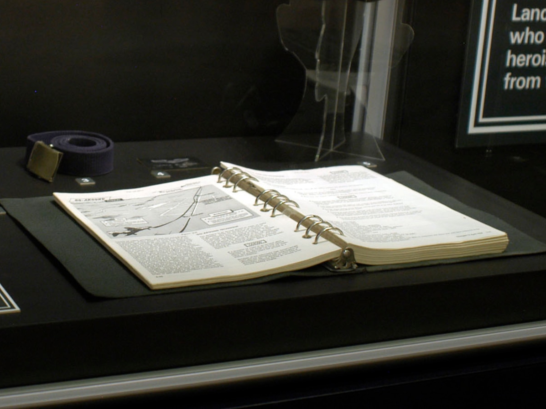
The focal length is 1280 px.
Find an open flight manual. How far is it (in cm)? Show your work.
Pixel: (273, 225)
Edge pixels: (83, 225), (502, 232)
Apparent size = √((502 − 83)² + (232 − 225)²) = 419 px
Actual size ≈ 44.9 cm
Depth = focal length × actual size ÷ apparent size = 1280 × 44.9 ÷ 419 = 137.2 cm
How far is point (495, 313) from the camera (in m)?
1.310
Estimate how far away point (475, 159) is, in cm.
160.3
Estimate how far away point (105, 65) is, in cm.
174.1
